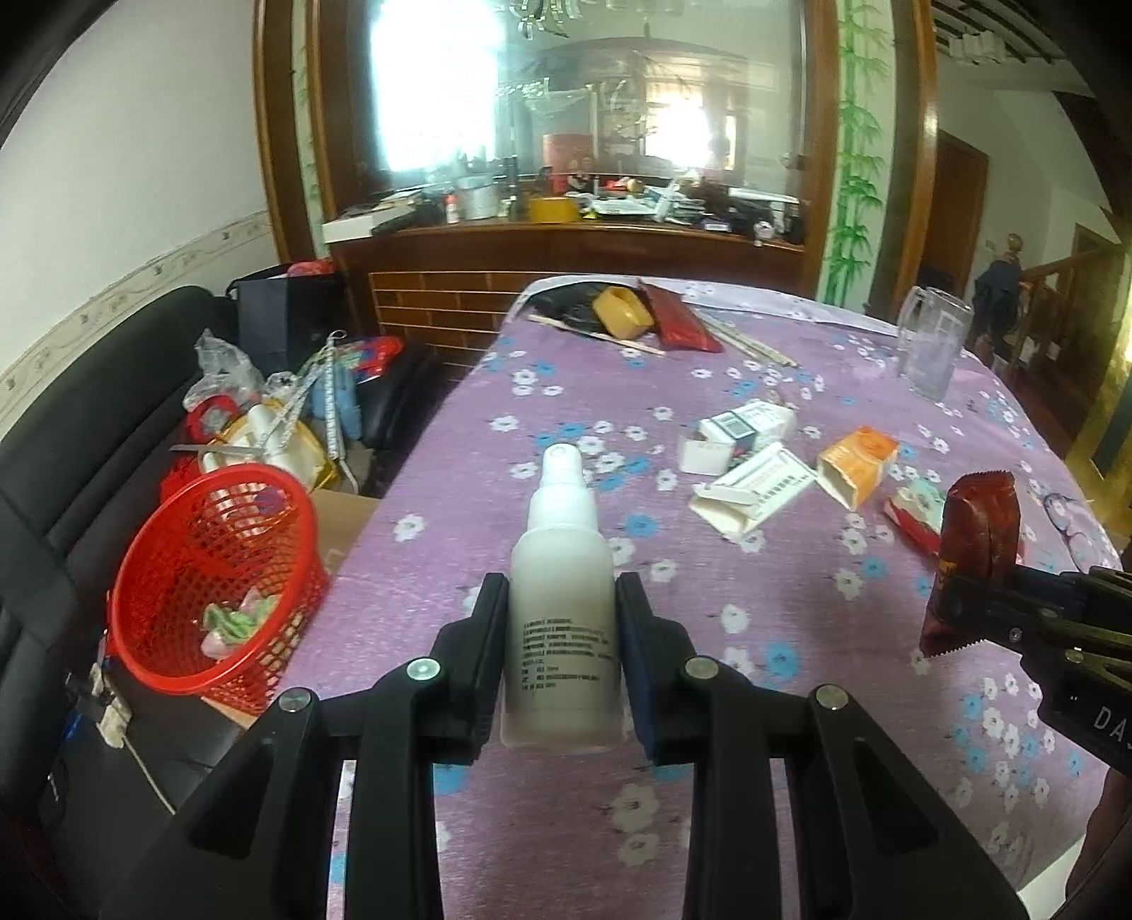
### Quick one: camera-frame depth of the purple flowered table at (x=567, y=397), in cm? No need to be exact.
44 cm

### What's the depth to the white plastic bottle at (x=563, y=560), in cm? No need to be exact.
11 cm

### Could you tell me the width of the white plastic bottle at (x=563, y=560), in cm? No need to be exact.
3 cm

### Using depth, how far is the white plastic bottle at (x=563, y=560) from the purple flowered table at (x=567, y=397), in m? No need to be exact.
0.34 m

